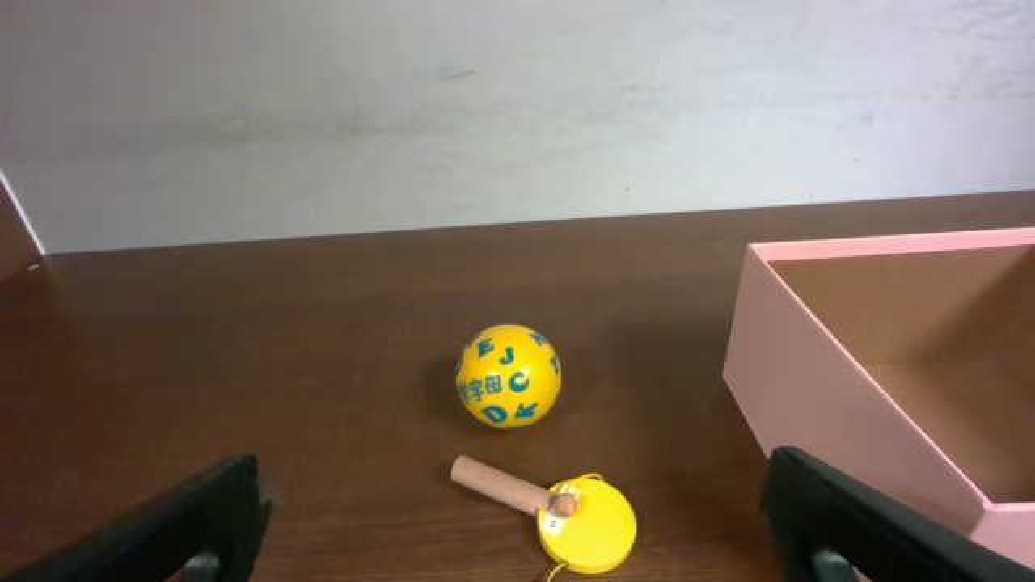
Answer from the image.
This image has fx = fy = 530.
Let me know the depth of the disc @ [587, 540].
about 0.255 m

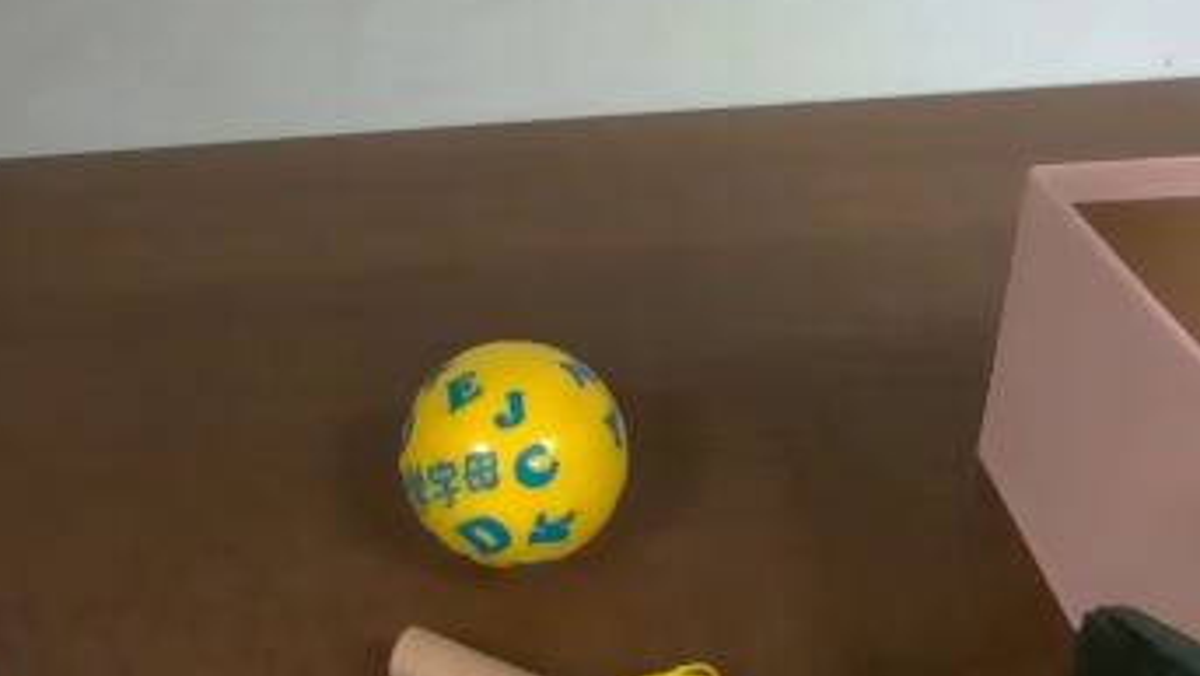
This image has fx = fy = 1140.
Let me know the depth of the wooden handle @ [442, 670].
about 0.287 m

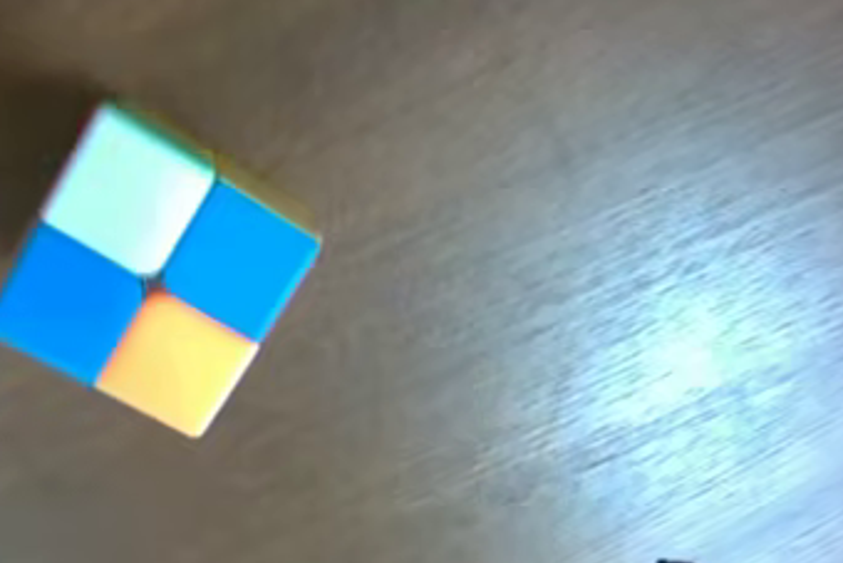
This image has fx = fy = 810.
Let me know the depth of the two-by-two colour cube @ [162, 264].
about 0.155 m

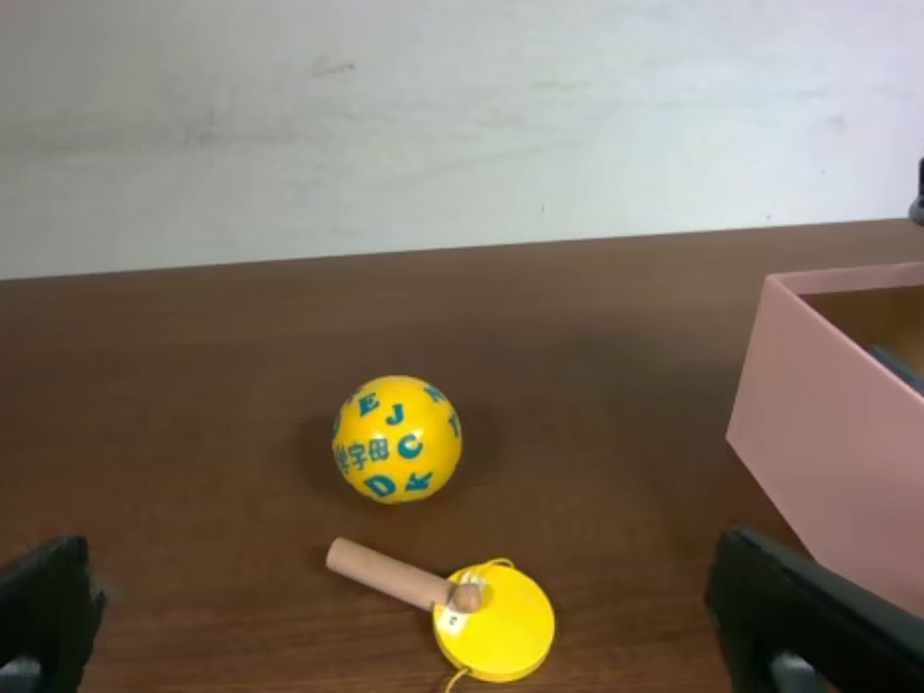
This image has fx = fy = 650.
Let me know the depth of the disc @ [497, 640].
about 0.256 m

